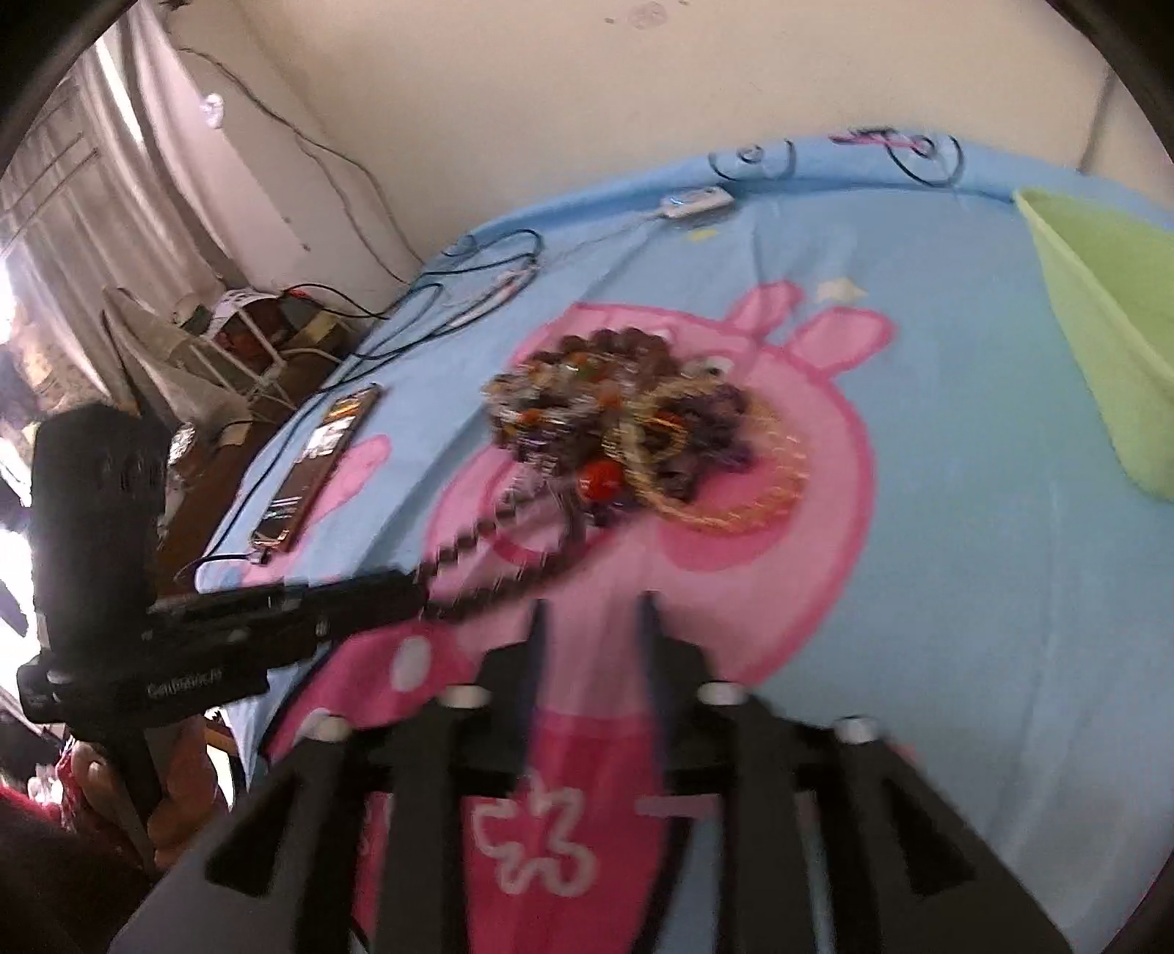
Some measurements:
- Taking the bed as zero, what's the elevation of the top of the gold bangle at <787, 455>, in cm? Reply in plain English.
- Measured up from the bed, the highest point of the gold bangle at <787, 455> is at 1.7 centimeters.
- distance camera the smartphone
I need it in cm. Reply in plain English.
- Measured from the camera, the smartphone is 27.7 centimeters away.
